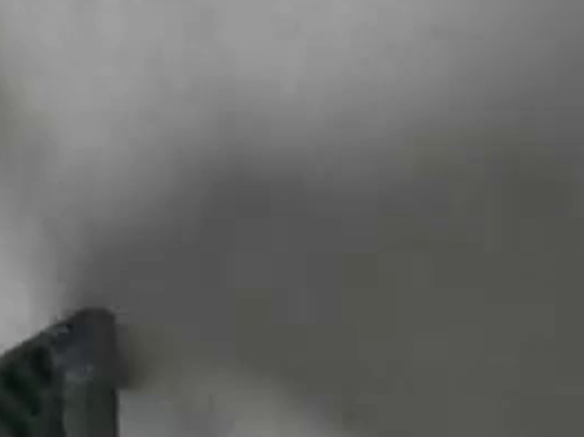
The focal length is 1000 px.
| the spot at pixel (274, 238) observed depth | 12.9 centimeters |
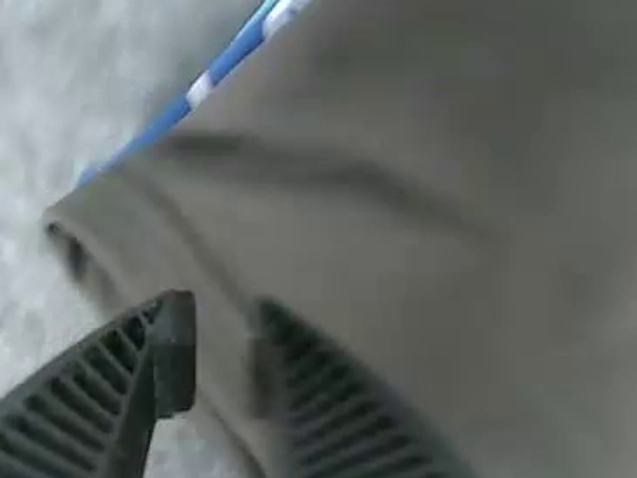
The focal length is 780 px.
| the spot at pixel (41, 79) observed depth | 23.8 centimeters |
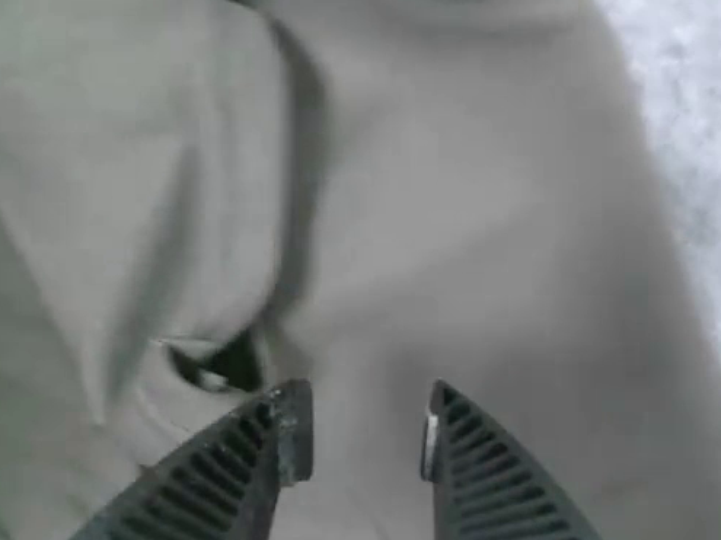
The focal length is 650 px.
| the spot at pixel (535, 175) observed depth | 16.6 centimeters |
